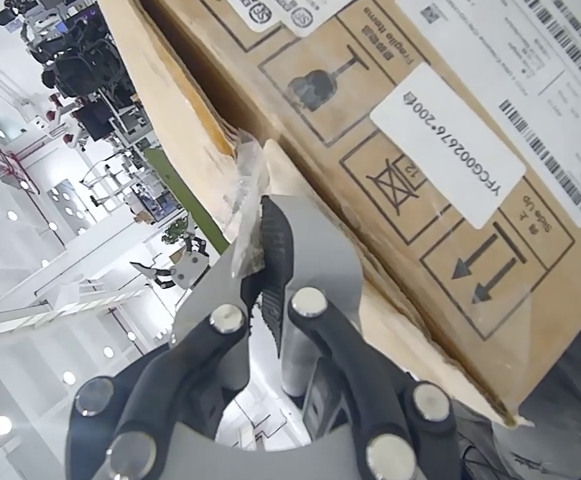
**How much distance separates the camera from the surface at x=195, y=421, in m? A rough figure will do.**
0.07m

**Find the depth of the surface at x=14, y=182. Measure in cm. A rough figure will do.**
619cm

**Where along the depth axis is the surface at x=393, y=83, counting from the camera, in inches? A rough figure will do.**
4in

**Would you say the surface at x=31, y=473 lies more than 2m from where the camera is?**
yes

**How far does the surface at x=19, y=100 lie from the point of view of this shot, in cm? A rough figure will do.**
550cm

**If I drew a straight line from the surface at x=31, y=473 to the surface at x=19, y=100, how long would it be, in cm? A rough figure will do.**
584cm

